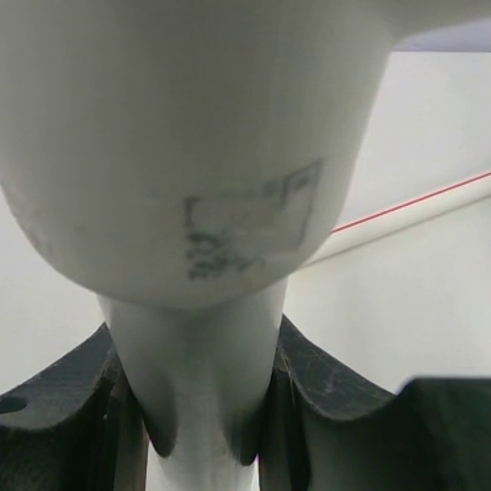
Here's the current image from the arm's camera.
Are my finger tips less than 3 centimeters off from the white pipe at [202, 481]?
No.
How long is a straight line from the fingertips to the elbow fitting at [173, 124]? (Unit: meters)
0.107 meters.
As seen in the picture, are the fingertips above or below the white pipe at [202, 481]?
Above.
